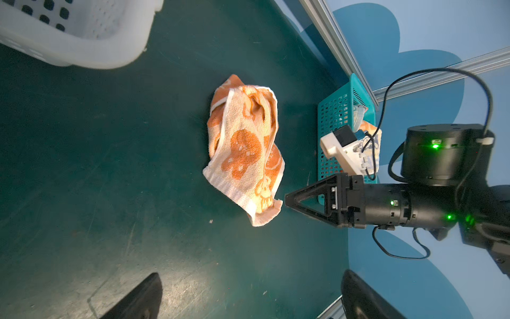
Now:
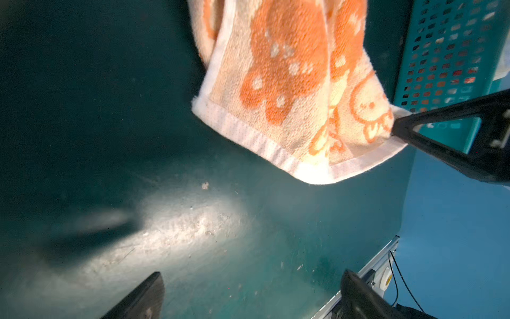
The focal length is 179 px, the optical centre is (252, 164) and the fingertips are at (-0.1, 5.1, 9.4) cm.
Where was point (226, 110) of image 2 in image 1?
[214, 171]
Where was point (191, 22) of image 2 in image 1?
[208, 144]
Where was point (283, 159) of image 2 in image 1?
[239, 197]
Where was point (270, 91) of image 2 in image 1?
[235, 162]
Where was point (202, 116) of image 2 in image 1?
[204, 174]
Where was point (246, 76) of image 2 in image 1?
[226, 157]
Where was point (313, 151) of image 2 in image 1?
[256, 193]
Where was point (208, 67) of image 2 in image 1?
[212, 158]
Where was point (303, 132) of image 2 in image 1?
[251, 181]
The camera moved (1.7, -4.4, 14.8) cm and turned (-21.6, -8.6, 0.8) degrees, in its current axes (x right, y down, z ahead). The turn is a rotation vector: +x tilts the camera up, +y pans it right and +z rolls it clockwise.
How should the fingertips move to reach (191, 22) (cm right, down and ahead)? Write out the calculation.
Same point in image 1: (208, 144)
Lens distortion: small, but non-square pixels can throw off triangulation
Estimated depth ≈ 10.1 cm
Right of the camera ≈ -3.4 cm
Down from the camera ≈ -7.6 cm
Offset = (right, down, depth) - fingertips = (-3.4, -7.6, 10.1) - (-0.1, 5.1, 9.4) = (-3.3, -12.7, 0.7) cm
If I closed now, would that point be between the fingertips? no
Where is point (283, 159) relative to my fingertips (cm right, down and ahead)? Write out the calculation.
Same point in image 1: (239, 197)
Lens distortion: small, but non-square pixels can throw off triangulation
Estimated depth ≈ 12.2 cm
Right of the camera = (x - centre x) * depth / focal length = (283 - 252) * 12.2 / 179 = 2.1 cm
Down from the camera = (y - centre y) * depth / focal length = (159 - 164) * 12.2 / 179 = -0.3 cm
Offset = (right, down, depth) - fingertips = (2.1, -0.3, 12.2) - (-0.1, 5.1, 9.4) = (2.2, -5.4, 2.8) cm
If I closed now, would that point be between the fingertips? no
